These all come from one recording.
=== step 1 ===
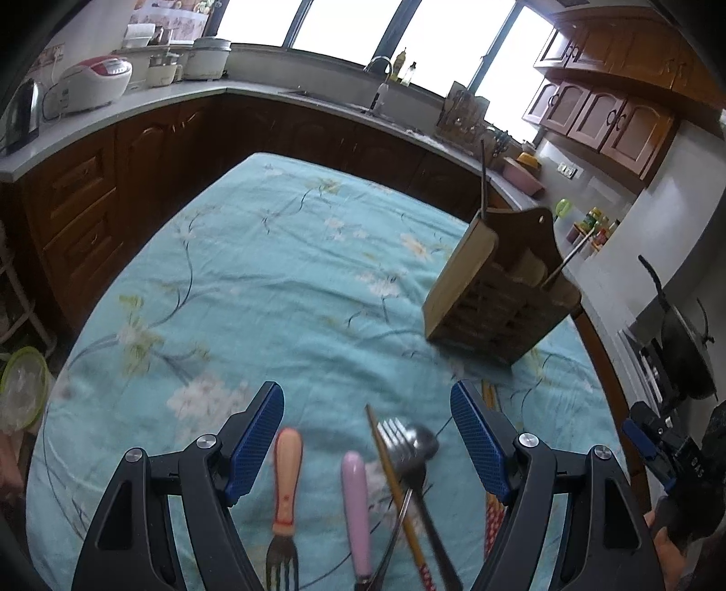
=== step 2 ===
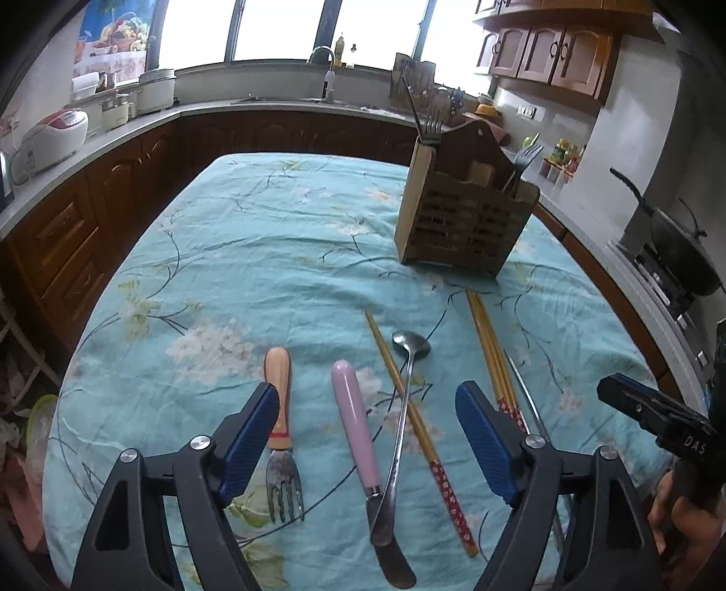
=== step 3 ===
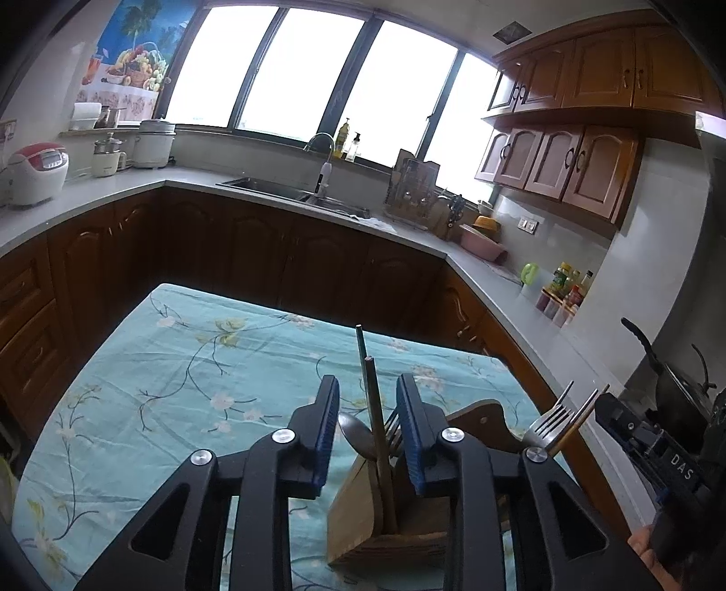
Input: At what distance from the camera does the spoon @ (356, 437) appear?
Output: 15.5 centimeters
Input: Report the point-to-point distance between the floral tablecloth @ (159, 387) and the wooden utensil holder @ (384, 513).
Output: 31.3 centimeters
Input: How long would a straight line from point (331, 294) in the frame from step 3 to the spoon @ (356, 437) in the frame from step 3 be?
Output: 132.2 centimeters
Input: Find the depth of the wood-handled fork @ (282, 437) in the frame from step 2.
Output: 17.7 centimeters
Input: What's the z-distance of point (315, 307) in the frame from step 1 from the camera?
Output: 30.2 centimeters
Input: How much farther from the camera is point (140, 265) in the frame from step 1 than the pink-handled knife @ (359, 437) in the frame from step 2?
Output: 5.9 centimeters
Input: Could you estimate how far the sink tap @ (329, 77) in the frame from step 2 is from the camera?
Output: 134.2 centimeters
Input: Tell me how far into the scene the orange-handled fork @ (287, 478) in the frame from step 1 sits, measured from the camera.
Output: 17.3 centimeters
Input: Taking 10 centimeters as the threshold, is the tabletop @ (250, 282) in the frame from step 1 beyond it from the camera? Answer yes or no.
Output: yes
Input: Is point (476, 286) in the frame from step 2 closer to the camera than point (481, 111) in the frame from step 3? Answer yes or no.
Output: yes
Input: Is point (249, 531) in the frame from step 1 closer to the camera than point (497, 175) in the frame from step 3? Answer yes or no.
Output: yes
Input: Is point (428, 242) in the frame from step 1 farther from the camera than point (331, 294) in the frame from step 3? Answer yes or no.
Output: no
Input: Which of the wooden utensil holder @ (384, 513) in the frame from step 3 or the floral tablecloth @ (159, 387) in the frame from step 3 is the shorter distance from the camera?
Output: the wooden utensil holder
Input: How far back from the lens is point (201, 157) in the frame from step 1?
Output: 117.3 centimeters
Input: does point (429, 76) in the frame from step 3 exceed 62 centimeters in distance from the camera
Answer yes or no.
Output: yes
